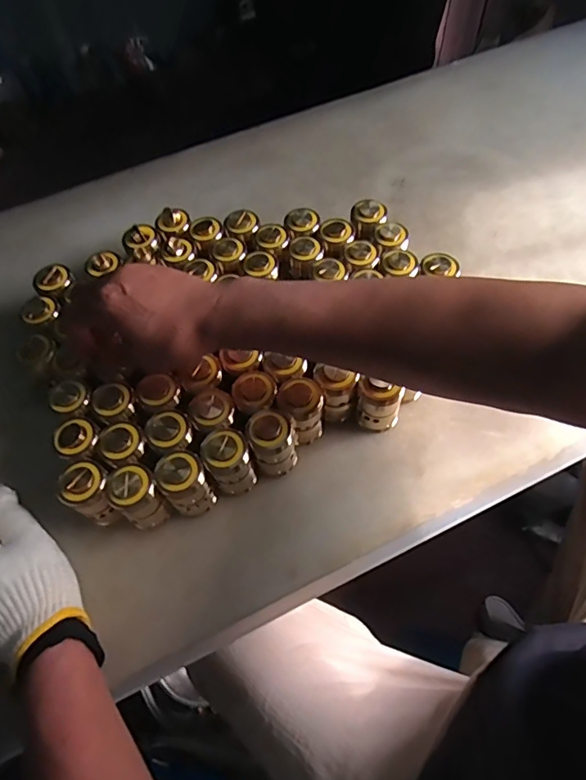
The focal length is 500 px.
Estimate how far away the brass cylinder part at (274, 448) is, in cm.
43.2
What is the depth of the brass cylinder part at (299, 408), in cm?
45.1
